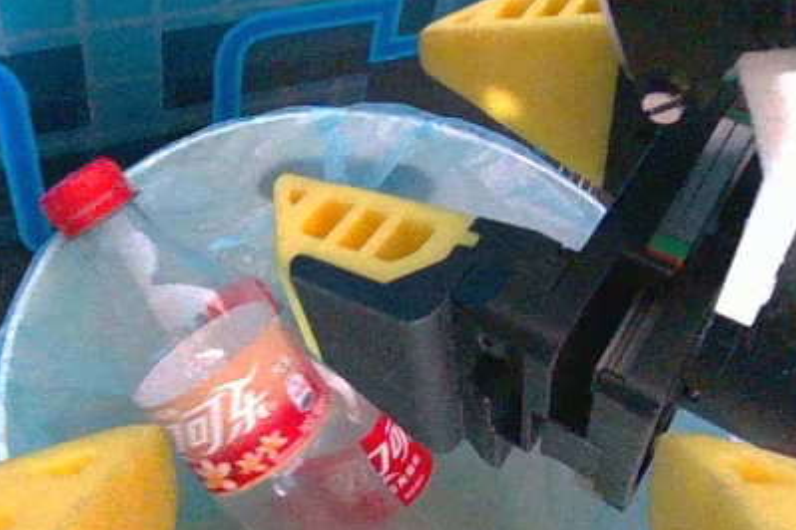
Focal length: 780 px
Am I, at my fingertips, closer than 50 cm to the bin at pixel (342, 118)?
yes
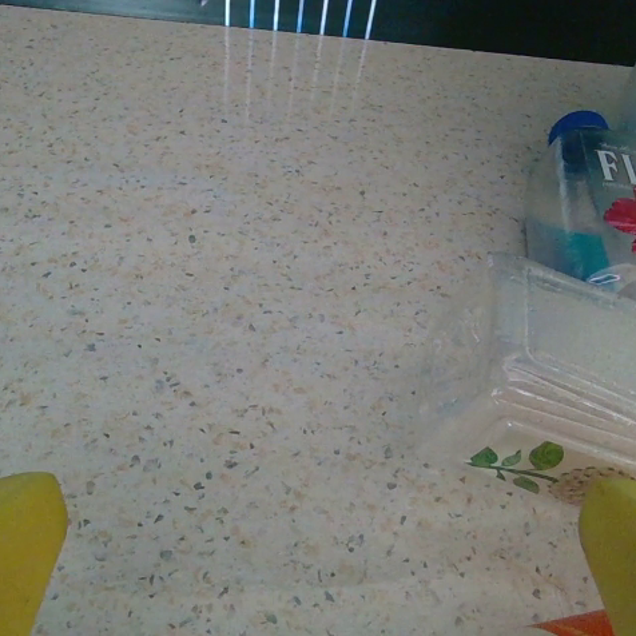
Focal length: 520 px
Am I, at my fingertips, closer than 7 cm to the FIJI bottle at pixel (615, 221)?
no
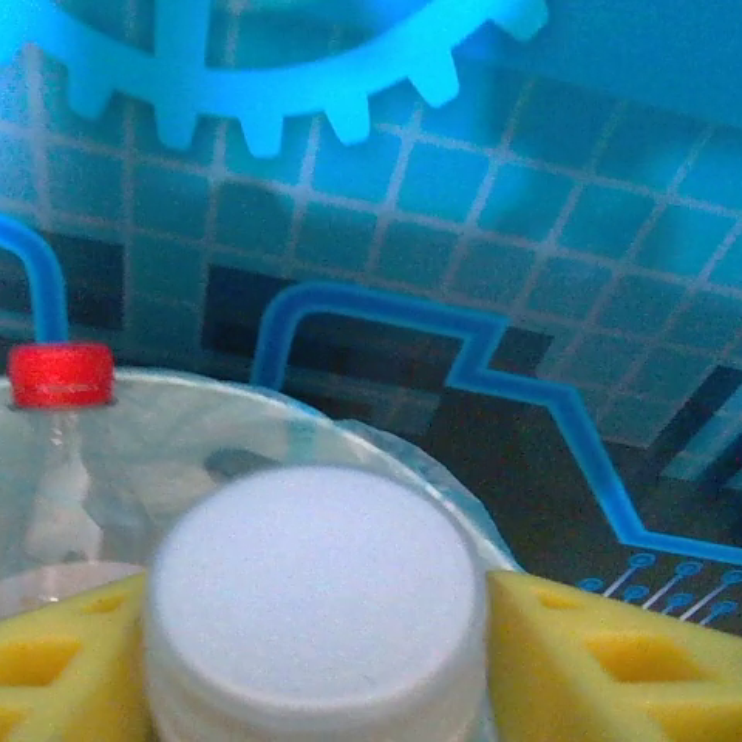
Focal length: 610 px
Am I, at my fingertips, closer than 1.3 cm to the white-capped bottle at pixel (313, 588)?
no
